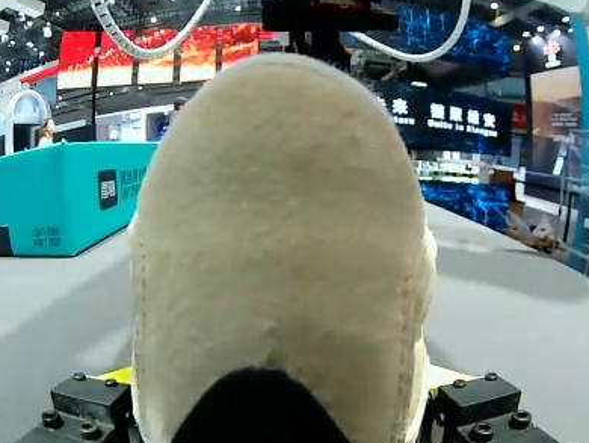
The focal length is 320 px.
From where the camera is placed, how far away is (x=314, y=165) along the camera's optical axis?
61 millimetres

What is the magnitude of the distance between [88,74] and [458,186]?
589.9 cm

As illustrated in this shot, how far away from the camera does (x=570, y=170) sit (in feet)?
5.954

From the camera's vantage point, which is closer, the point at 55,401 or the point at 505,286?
the point at 55,401

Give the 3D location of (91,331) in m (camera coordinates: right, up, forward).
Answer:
(-0.139, -0.072, 0.176)

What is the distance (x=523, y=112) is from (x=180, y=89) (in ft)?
17.193

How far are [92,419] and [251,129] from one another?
8.2 cm

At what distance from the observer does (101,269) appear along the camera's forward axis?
289mm

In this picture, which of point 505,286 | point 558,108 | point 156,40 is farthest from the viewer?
point 156,40

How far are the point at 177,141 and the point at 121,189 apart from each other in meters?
0.469

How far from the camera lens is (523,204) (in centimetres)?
326.3

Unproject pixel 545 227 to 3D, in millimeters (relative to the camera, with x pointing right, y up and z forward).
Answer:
(2841, -3, 2801)

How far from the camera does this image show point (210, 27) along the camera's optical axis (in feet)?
15.163

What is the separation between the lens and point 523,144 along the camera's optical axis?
354.4cm

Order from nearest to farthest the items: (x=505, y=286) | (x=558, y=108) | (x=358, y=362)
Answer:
(x=358, y=362) < (x=505, y=286) < (x=558, y=108)

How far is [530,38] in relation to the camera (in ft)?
9.810

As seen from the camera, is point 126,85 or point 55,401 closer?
point 55,401

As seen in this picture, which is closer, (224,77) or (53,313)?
(224,77)

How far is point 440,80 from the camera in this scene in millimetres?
2912

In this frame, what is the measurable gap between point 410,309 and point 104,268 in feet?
1.071

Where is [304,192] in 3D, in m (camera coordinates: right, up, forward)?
(0.002, 0.005, 0.061)

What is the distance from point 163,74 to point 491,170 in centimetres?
495.1

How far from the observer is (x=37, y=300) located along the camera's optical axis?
21.1 centimetres
